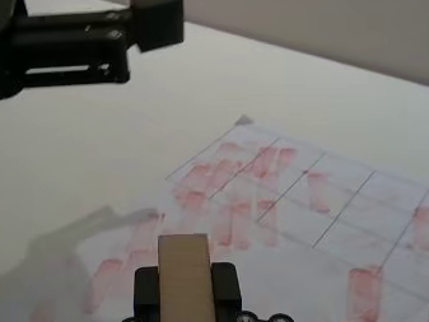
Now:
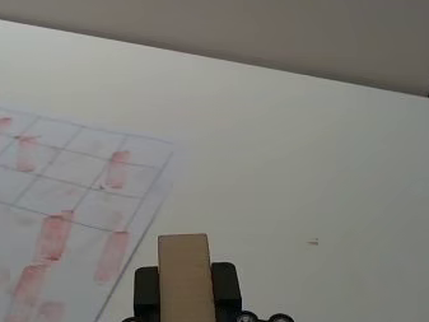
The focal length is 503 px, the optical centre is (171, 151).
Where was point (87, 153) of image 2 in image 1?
[385, 202]
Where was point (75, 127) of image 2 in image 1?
[367, 171]
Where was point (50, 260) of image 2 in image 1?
[366, 321]
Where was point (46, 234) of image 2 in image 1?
[356, 290]
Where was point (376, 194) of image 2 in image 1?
out of view
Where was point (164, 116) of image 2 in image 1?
out of view
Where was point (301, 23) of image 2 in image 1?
out of view
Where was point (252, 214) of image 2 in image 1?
out of view
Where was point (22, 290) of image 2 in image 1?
out of view
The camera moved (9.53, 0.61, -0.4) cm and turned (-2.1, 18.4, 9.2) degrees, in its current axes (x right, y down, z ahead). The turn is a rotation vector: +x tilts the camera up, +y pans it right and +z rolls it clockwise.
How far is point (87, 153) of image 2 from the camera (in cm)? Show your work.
In image 1: (385, 202)
Lens distortion: small
With the camera's turn undone = (385, 202) rotated by (2.1, -18.4, -9.2) degrees = (216, 160)
Shift in x = 216 - 87 = 129 px
Pixels from centre = 216 - 171 = 45 px
Depth = (focal length · move right - pixels from centre · move ahead) / shift = (503 · 9.53 - 45 · (-0.4)) / 129 = (4793.59 - (-18)) / 129 = 4811.59 / 129 = 37.3 cm
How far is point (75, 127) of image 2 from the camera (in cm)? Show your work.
In image 1: (367, 171)
Lens distortion: small
With the camera's turn undone = (367, 171) rotated by (2.1, -18.4, -9.2) degrees = (196, 135)
Shift in x = 196 - 75 = 121 px
Pixels from centre = 196 - 171 = 25 px
Depth = (focal length · move right - pixels from centre · move ahead) / shift = (503 · 9.53 - 25 · (-0.4)) / 121 = (4793.59 - (-10)) / 121 = 4803.59 / 121 = 39.7 cm
